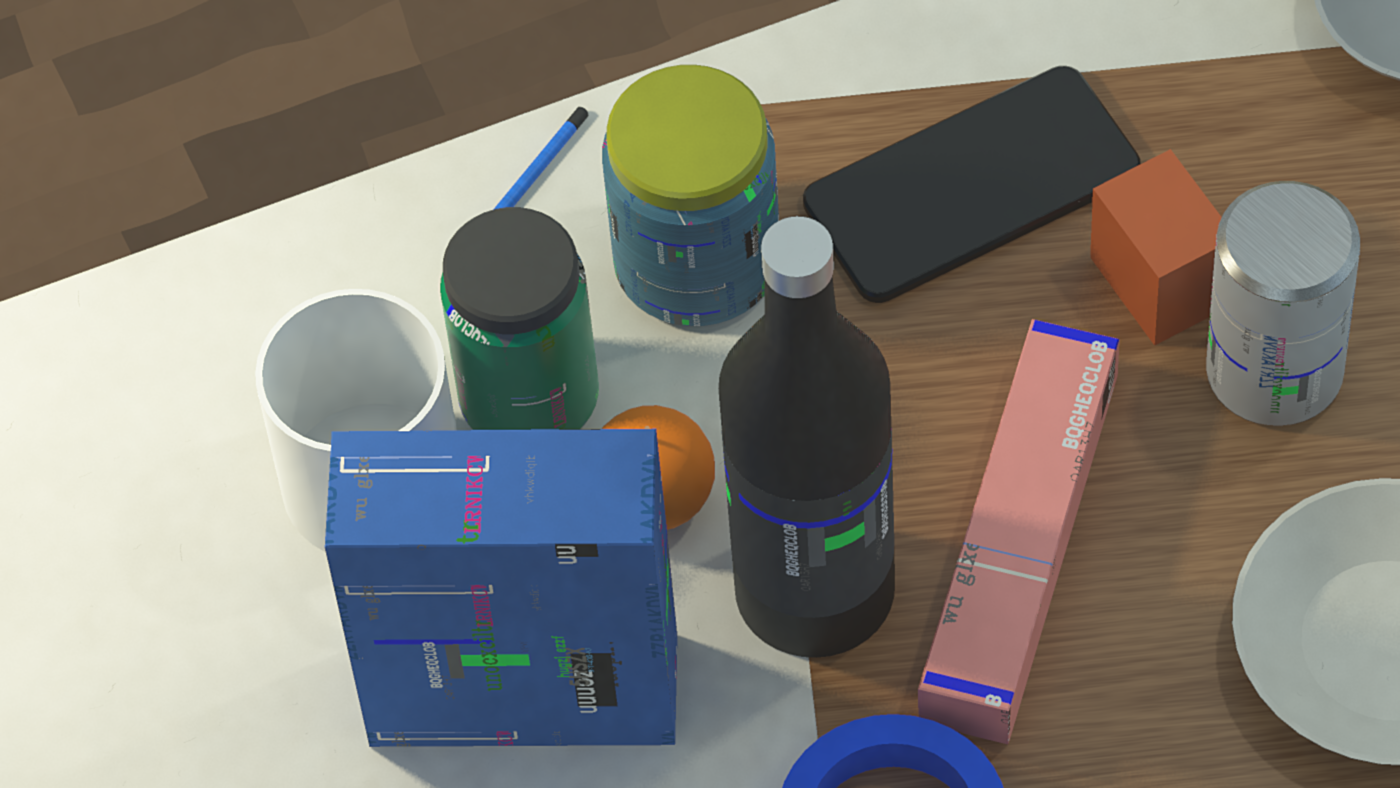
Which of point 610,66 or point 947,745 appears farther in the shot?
point 610,66

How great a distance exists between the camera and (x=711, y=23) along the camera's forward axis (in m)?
3.673

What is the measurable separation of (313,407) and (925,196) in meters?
0.320

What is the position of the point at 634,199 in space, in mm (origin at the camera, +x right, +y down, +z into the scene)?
(-31, -92, 2384)

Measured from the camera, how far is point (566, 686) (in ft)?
7.547

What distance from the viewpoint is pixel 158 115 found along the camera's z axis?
3653 mm

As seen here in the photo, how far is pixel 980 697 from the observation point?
7.597 ft

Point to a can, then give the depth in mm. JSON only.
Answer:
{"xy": [1282, 302], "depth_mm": 2321}

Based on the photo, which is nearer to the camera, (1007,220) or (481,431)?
(481,431)

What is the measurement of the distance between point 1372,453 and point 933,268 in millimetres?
232

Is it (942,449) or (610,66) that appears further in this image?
(610,66)

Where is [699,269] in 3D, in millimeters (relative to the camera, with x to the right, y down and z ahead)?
(0, -59, 2414)

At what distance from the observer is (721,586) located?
2.392 m

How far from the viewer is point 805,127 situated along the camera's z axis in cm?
252.2

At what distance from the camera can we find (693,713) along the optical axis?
7.738 feet

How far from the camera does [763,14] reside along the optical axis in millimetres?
3675

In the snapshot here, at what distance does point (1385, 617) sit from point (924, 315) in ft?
0.898

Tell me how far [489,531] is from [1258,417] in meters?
0.424
